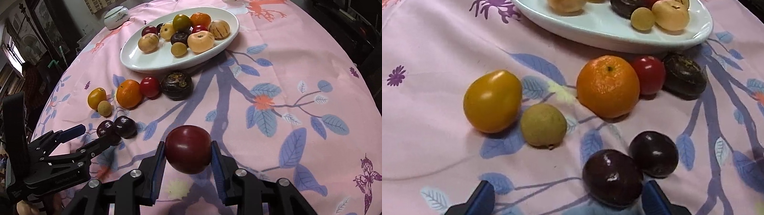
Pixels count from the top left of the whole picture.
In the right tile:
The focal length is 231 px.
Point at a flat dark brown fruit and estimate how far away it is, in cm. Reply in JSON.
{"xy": [685, 75], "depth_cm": 17.0}
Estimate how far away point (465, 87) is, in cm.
17.6
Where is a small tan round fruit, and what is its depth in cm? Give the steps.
Pixel: (544, 124)
Edges: (520, 125), (568, 125)
Size in pixels = 568 - 520 = 48 px
True size: about 3.0 cm
Depth = focal length * true size / size in pixels = 231 * 3.0 / 48 = 14.4 cm
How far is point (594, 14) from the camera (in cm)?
24.2
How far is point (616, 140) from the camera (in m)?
0.150
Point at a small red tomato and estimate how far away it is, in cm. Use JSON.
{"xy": [650, 75], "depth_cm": 16.4}
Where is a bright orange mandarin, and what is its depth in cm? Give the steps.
Pixel: (607, 85)
Edges: (583, 67), (634, 105)
Size in pixels = sqrt((634 - 583)^2 + (105 - 67)^2) = 64 px
True size: about 4.4 cm
Depth = focal length * true size / size in pixels = 231 * 4.4 / 64 = 15.9 cm
